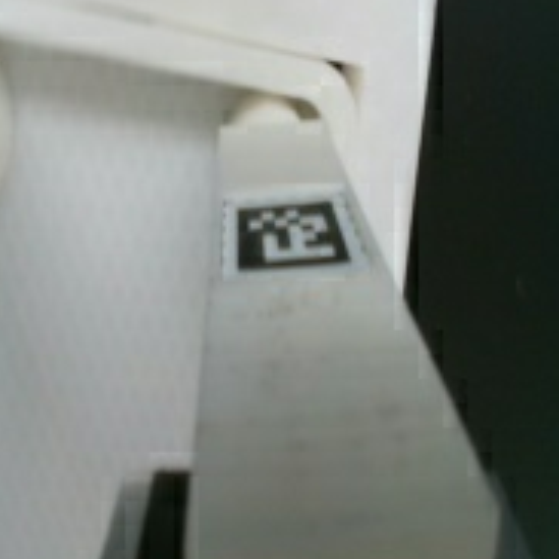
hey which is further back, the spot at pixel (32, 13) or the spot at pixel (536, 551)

The spot at pixel (536, 551).

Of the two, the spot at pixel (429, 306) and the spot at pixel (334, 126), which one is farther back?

The spot at pixel (429, 306).

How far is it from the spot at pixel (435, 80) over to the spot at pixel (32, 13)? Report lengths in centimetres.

13.6 cm.

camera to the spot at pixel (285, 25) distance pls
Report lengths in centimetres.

14.2 cm.

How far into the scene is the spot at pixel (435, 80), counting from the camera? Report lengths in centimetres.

18.0 cm.

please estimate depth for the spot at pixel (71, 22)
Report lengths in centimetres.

13.8 cm.

